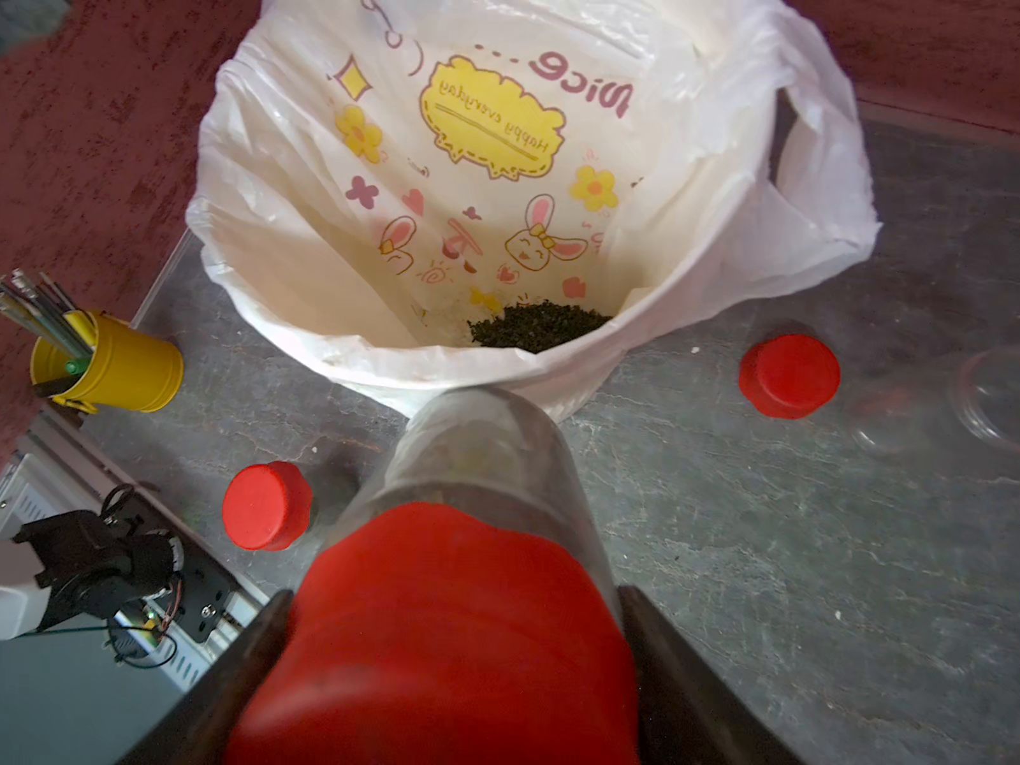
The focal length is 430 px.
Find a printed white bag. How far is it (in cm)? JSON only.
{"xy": [455, 160], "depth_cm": 32.9}
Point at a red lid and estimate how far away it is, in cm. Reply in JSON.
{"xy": [791, 368], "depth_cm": 37.7}
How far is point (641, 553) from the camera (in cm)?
39.9
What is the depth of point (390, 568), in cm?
6.9
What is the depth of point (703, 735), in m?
0.066
